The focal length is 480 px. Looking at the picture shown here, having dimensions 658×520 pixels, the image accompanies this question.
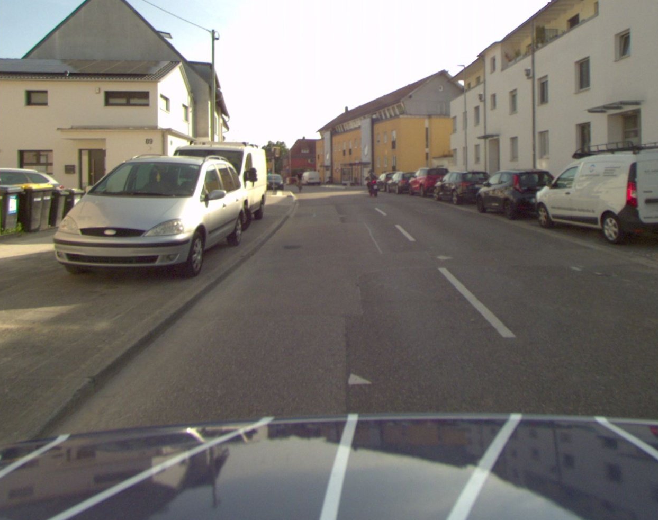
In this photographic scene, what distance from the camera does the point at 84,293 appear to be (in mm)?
6593

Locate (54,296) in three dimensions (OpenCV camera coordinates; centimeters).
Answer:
(-342, 40, 642)

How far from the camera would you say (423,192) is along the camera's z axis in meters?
25.1

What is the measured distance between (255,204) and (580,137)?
15.0 meters

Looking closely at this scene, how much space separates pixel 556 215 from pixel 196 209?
8.24 metres

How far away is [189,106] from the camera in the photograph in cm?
2729

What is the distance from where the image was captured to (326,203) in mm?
23790

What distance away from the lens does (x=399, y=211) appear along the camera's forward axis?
60.2 ft

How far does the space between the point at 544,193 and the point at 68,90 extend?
1979cm

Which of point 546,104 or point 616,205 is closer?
point 616,205

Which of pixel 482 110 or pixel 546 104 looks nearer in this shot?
pixel 546 104

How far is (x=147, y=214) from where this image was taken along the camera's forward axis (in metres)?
6.45

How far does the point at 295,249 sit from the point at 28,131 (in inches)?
666

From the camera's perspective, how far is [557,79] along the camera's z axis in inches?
826

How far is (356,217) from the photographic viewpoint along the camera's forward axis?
54.3 ft

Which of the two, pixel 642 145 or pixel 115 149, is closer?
pixel 642 145

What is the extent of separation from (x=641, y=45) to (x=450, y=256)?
12.6 metres

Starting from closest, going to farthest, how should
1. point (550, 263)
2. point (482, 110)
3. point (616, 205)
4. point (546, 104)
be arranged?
point (550, 263) → point (616, 205) → point (546, 104) → point (482, 110)

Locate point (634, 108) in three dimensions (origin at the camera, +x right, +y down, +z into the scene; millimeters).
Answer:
(10834, -5320, 15785)

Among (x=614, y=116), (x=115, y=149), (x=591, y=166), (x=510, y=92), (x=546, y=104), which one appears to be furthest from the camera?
(x=510, y=92)

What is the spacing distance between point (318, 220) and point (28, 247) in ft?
27.9

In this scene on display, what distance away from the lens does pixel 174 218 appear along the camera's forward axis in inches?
256

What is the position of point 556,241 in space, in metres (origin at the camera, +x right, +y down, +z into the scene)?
(5.01, -0.43, 10.40)
